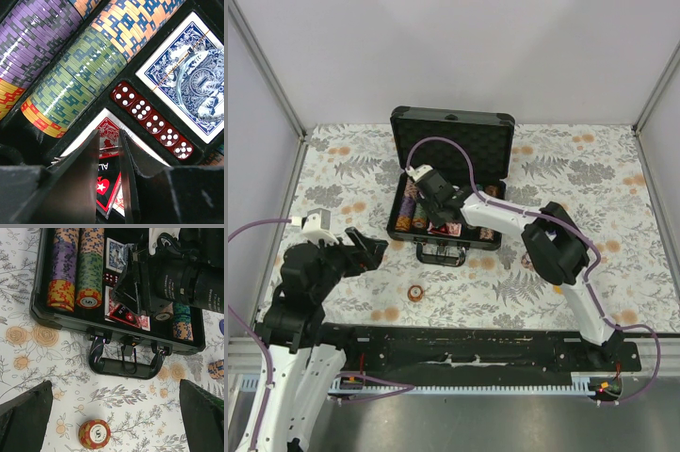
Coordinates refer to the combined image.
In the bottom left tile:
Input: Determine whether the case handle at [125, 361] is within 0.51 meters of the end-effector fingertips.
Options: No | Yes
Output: Yes
